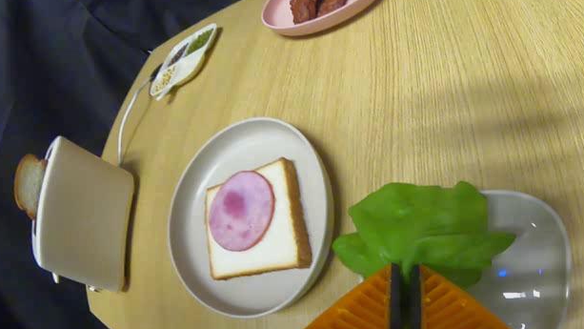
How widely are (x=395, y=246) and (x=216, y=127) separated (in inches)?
12.49

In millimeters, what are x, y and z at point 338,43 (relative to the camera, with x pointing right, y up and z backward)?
(47, 164, -345)

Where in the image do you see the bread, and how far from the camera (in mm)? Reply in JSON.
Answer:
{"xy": [265, 246], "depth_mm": 254}

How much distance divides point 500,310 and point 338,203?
0.510 ft

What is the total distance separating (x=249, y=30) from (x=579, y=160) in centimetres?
52.1

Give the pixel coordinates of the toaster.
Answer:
[84, 213]

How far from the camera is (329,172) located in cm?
27.4

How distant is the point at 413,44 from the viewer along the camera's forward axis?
27.9 cm

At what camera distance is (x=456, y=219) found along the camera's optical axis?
0.146 meters

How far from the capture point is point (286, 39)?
0.414 meters

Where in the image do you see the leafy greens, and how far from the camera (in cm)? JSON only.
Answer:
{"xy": [419, 228], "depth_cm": 14.8}

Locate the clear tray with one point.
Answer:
(543, 264)

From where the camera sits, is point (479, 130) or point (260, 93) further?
point (260, 93)

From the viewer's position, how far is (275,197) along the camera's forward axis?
26.5cm

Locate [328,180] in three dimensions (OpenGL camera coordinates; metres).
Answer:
(0.028, -0.014, -0.244)

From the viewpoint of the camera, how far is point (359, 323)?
0.315ft

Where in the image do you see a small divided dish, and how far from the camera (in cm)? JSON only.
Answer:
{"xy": [182, 60], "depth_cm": 56.0}

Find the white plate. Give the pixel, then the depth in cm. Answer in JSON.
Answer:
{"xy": [200, 246], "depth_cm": 31.6}

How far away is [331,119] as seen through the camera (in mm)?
298

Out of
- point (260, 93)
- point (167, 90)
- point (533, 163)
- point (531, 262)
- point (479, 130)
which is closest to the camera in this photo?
point (531, 262)

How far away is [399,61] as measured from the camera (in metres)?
0.280

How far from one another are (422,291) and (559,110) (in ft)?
0.629

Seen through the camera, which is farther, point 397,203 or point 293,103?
point 293,103
